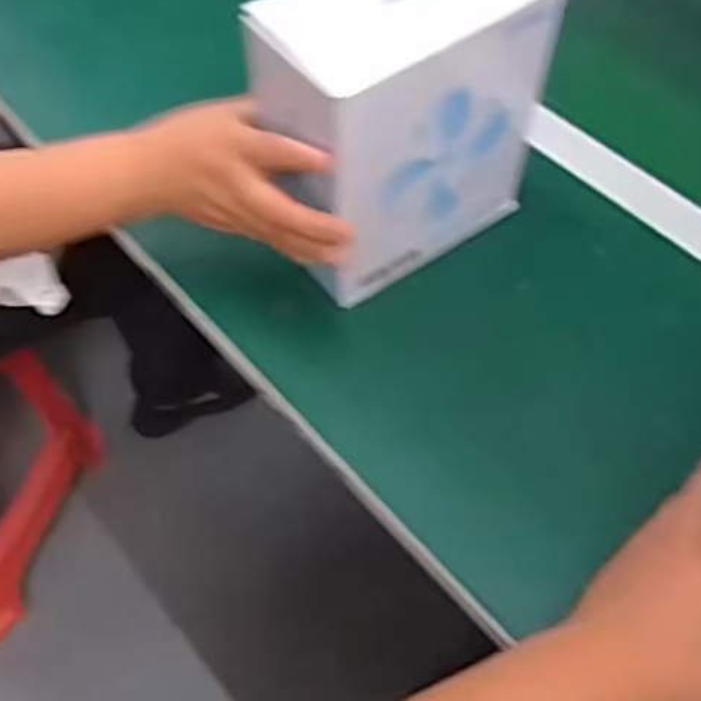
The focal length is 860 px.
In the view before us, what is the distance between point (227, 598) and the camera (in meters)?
1.190

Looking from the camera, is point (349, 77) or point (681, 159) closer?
point (349, 77)

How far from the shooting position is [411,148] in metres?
0.509

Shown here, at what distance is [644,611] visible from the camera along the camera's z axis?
16.61 inches

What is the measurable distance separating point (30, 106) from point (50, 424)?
1.665 feet

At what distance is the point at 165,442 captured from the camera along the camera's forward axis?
4.379 feet

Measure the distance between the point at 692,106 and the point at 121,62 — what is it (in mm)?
571

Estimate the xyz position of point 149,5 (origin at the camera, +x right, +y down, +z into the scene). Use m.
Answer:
(-0.218, -0.374, 0.890)

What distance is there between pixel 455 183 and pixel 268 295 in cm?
15.1

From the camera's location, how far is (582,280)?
0.625 m

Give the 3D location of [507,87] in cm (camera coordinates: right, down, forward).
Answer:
(9.7, -16.7, 54.2)

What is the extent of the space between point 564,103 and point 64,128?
52.6 cm

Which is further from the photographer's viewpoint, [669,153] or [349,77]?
[669,153]

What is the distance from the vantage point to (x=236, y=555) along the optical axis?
1198 millimetres

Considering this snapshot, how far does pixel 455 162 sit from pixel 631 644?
29.8 centimetres

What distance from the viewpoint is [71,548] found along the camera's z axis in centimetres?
134.3

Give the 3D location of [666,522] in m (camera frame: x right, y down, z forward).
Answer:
(0.161, 0.087, 0.463)

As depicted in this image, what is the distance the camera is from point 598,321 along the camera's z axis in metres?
0.611

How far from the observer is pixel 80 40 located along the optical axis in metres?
0.894

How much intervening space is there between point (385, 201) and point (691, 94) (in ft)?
1.123
